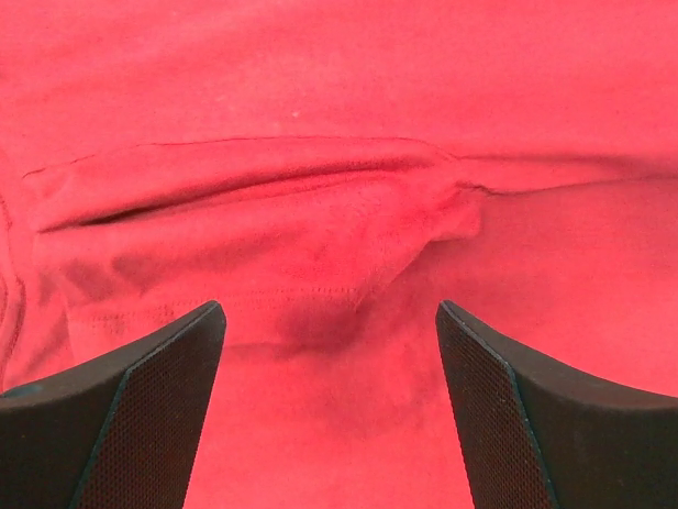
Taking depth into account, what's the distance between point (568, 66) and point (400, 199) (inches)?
4.2

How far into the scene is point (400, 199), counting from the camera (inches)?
8.0

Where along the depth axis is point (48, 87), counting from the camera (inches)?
8.0

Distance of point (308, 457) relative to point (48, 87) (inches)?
8.6

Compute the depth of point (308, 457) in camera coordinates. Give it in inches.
8.6

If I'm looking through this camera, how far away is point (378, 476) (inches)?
8.7

